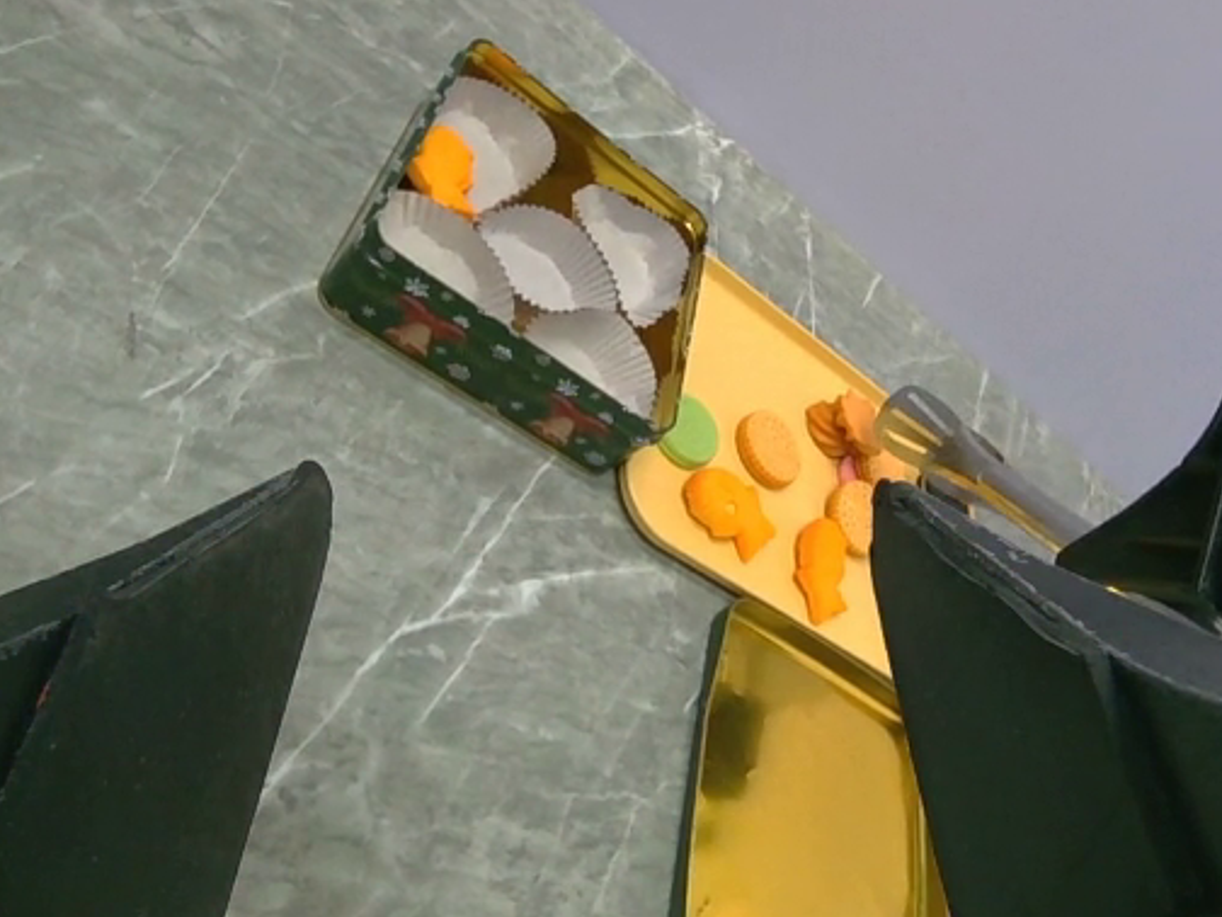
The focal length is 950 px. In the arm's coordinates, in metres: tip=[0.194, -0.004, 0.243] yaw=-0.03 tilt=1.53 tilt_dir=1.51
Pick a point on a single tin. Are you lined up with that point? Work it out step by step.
Single tin: pixel (469, 319)
Where the gripper would land, going straight down: (121, 773)
Offset right in the picture ~ 0.068 m
Offset up in the picture ~ 0.192 m
Picture right, in the arm's axes = (cos(yaw), sin(yaw)) = (cos(-0.03), sin(-0.03)) = (1.000, -0.030)
Picture up, in the arm's axes = (-sin(yaw), cos(yaw)) = (0.030, 1.000)
Move = offset right * picture right + offset up * picture up = 0.068 * (1.000, -0.030) + 0.192 * (0.030, 1.000) = (0.074, 0.190) m
Goal = tip + move = (0.194, -0.004) + (0.074, 0.190) = (0.268, 0.186) m
Distance to move = sqrt(0.074**2 + 0.190**2) = 0.204 m
Lined up (within 0.02 m)? 0.204 >= 0.02, so no
